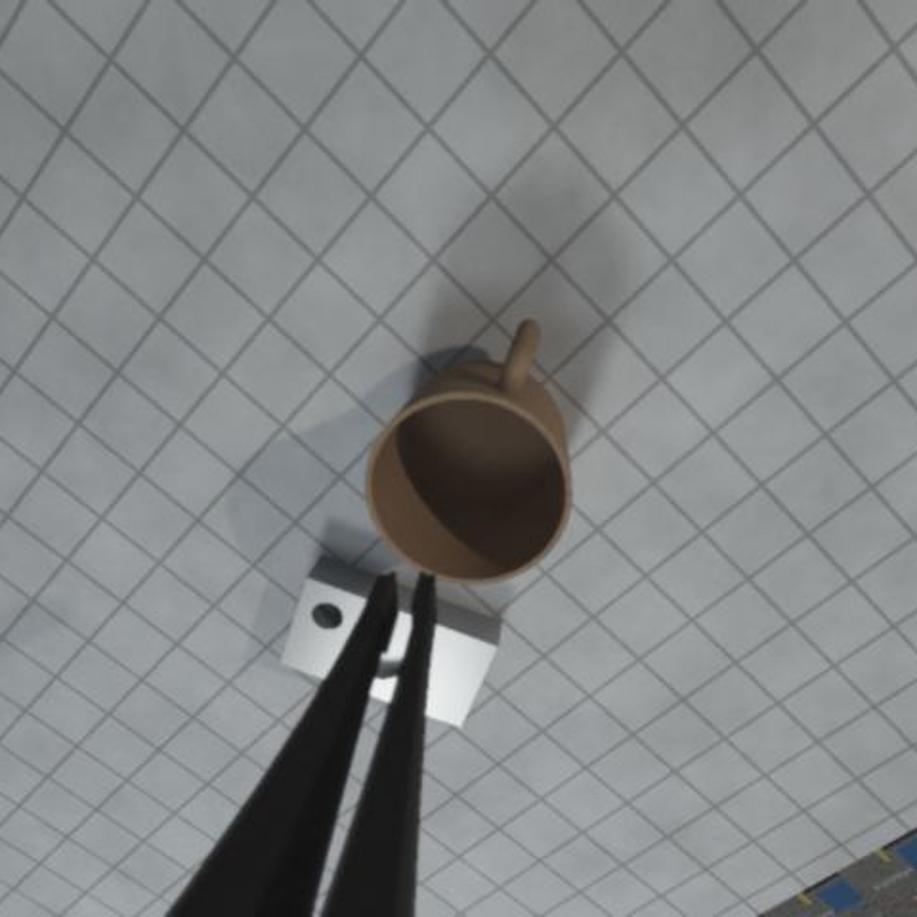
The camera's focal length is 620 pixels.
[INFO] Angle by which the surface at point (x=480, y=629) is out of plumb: 1°
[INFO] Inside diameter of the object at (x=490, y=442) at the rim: 7.9 cm
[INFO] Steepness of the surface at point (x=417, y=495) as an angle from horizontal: 89°
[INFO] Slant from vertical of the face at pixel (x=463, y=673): 90°
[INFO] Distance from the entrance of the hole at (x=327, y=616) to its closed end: 1.4 cm
